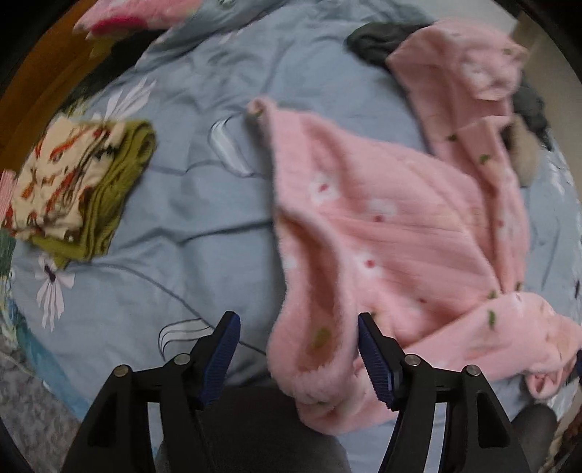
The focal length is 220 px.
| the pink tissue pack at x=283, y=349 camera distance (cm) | not in frame |
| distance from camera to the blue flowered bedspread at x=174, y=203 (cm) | 20.6 |
